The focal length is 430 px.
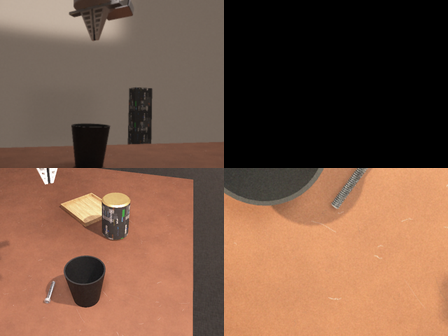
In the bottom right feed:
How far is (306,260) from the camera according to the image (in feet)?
1.24

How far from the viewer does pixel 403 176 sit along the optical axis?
1.147 feet

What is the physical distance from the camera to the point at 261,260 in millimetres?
375

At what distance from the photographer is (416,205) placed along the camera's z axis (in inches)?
14.23

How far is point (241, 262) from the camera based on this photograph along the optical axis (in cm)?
37.5

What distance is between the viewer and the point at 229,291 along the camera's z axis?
1.271ft

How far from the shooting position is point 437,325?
0.42m

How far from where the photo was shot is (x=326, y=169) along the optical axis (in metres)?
0.34

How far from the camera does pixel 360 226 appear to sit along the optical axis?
367 millimetres
